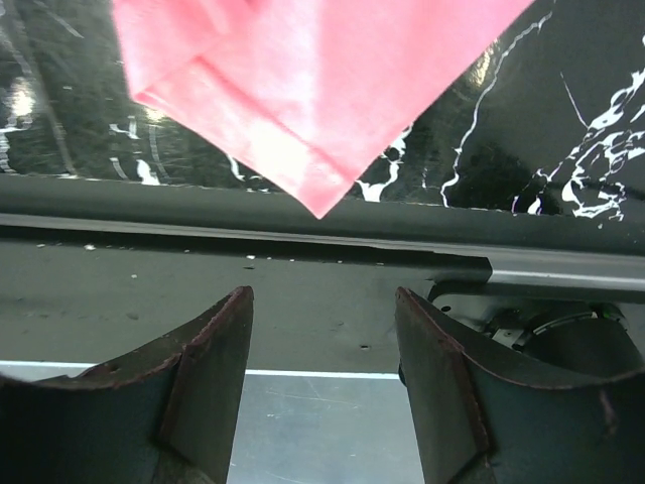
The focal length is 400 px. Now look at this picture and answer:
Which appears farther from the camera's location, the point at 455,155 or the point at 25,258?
the point at 25,258

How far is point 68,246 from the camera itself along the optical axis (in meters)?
0.208

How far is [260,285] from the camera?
23.3 centimetres

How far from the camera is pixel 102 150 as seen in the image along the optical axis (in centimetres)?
17.1

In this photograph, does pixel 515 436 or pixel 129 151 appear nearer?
pixel 515 436

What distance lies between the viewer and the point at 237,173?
0.595 feet

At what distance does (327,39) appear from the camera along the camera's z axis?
0.141 metres

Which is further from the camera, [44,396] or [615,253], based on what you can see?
[615,253]

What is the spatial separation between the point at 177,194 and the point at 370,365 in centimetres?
18.7

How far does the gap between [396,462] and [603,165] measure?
1.309ft

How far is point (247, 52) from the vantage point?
0.143 metres

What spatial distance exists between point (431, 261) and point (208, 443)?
16.7 cm

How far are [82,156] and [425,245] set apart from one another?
18.2 cm

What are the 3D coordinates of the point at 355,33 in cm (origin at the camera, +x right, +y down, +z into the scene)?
(1.0, -7.6, 14.0)

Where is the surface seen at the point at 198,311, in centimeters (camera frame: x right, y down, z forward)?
(-8.0, 4.1, 24.7)

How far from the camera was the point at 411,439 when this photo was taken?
405 millimetres

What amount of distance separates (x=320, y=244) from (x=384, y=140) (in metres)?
0.076

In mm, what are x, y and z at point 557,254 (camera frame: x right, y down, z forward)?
(143, 5, 241)

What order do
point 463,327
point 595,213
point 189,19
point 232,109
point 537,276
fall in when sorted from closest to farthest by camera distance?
point 463,327, point 189,19, point 232,109, point 595,213, point 537,276

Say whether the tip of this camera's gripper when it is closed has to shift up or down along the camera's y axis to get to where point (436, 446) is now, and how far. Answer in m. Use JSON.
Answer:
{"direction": "down", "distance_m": 0.030}

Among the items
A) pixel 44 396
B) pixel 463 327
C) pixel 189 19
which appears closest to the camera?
pixel 44 396

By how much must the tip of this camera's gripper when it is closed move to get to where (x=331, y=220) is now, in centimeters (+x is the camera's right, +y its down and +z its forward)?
(0.4, -3.3, 6.4)

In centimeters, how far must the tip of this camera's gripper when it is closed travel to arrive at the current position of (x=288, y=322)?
11.5

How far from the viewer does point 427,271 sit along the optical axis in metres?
0.230

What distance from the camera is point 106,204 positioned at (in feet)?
0.676

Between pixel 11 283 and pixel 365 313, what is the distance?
8.26 inches

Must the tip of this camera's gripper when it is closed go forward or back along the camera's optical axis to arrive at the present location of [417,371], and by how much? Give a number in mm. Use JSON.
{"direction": "back", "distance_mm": 33}
